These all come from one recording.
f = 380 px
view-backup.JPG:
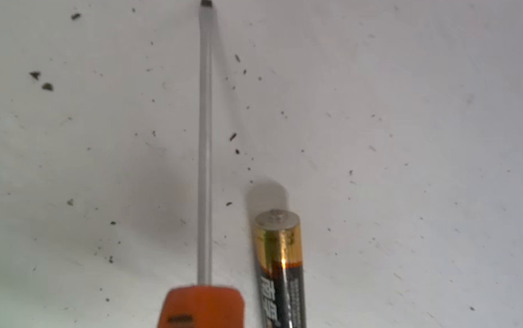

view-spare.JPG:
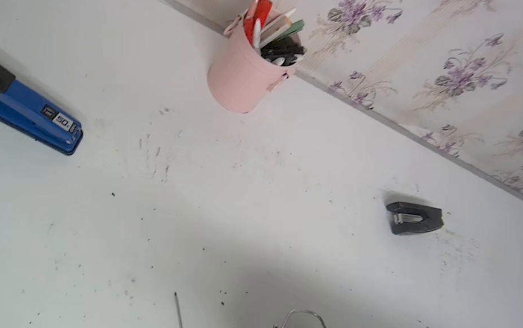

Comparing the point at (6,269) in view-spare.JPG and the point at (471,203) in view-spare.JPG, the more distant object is the point at (471,203) in view-spare.JPG.
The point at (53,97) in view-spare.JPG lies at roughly 45.0cm from the camera.
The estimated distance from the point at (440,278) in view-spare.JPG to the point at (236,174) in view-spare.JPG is 39.9cm.
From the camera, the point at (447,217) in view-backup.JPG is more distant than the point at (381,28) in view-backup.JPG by 2.4cm.
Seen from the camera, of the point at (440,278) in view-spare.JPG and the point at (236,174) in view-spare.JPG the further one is the point at (440,278) in view-spare.JPG.
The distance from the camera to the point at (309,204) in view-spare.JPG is 60.3cm.
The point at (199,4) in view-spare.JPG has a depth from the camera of 63.2cm.
